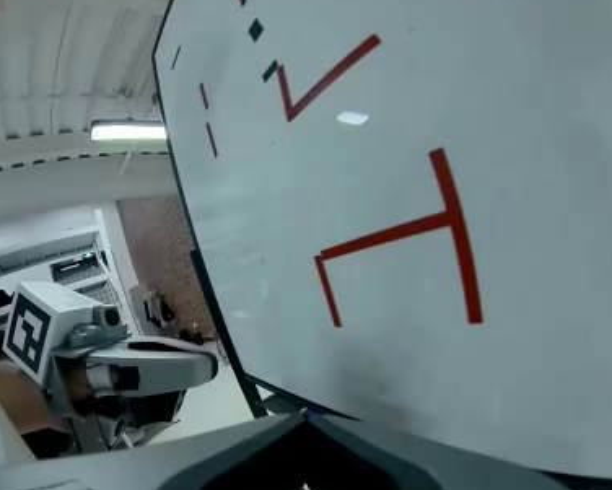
> Say the depth of the point at 228,386.
Roughly 1901 millimetres
> The point at 275,438 or the point at 160,235: which one is farther away from the camera?
The point at 160,235
> Estimate depth: the point at 513,318.
Roughly 127 millimetres
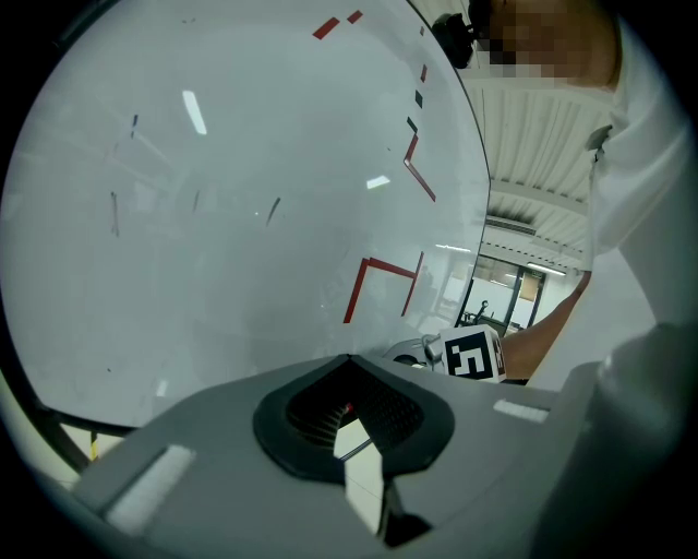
> Say the depth of the point at 244,149.
Roughly 82 millimetres
> The point at 435,198 or the point at 253,205: which one is farther away from the camera?
The point at 435,198
> Estimate depth: the point at 277,294.
Roughly 129 millimetres
